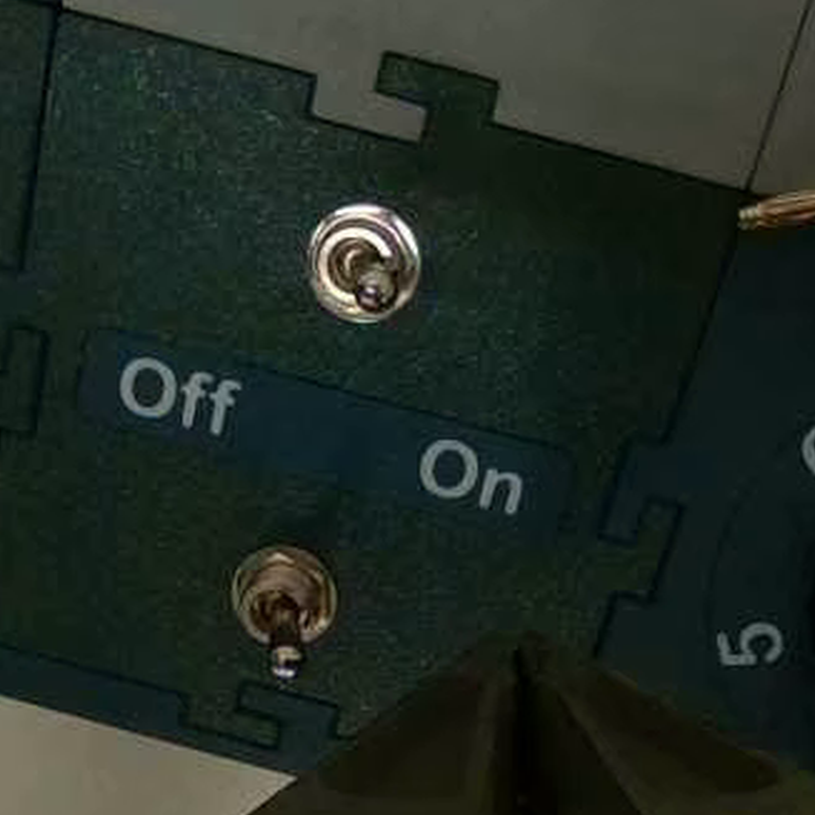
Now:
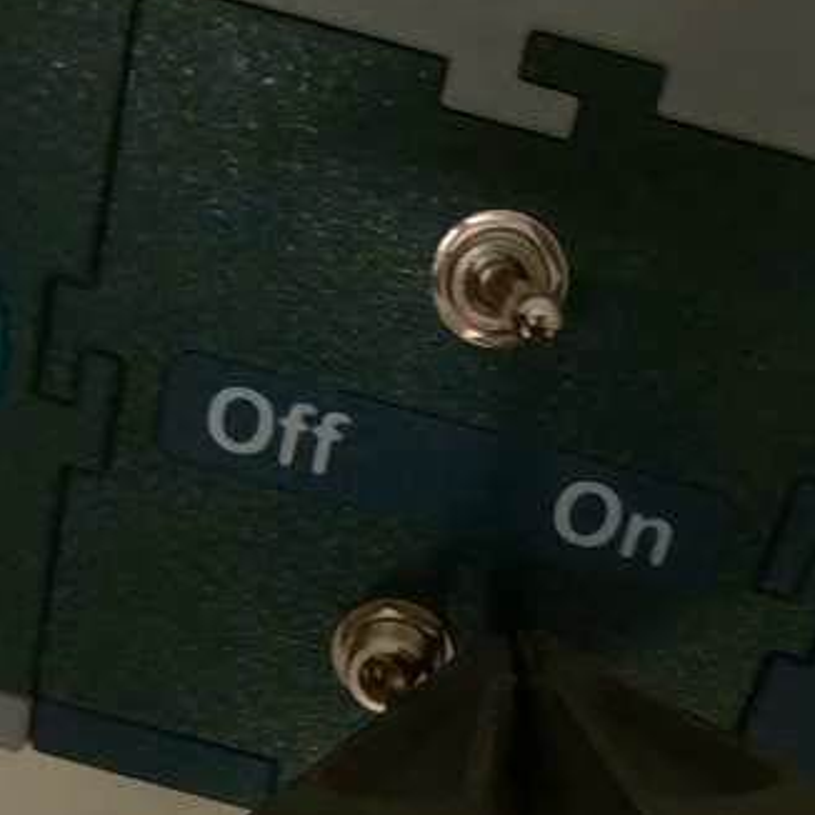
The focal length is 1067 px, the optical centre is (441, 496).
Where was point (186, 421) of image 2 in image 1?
[101, 388]
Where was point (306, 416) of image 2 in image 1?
[203, 383]
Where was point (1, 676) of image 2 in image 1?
out of view
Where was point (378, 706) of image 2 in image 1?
[264, 638]
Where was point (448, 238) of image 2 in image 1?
[319, 228]
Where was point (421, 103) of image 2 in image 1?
[293, 113]
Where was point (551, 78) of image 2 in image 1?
[402, 91]
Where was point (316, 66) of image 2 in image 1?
[204, 82]
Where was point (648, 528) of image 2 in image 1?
[502, 481]
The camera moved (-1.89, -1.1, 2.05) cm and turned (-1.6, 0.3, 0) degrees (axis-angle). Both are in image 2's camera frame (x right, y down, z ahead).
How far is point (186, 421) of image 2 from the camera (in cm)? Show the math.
In image 1: (101, 388)
Lens distortion: small
With the camera's turn undone = (101, 388) rotated by (1.6, -0.3, 0) degrees = (94, 358)
Parallax in x = 94 − 186 = -92 px
Pixels from centre = 94 − 441 = -347 px
Depth = (focal length × move right − pixels from centre × move ahead) ÷ parallax = (1067 × (-1.89) − (-347) × 2.05) ÷ (-92) = (-2016.63 − (-711.35)) ÷ (-92) = -1305.28 ÷ (-92) = 14.2 cm
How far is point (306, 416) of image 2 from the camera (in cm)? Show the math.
In image 1: (203, 383)
Lens distortion: small
With the camera's turn undone = (203, 383) rotated by (1.6, -0.3, 0) degrees = (196, 353)
Parallax in x = 196 − 306 = -110 px
Pixels from centre = 196 − 441 = -245 px
Depth = (focal length × move right − pixels from centre × move ahead) ÷ parallax = (1067 × (-1.89) − (-245) × 2.05) ÷ (-110) = (-2016.63 − (-502.25)) ÷ (-110) = -1514.38 ÷ (-110) = 13.8 cm
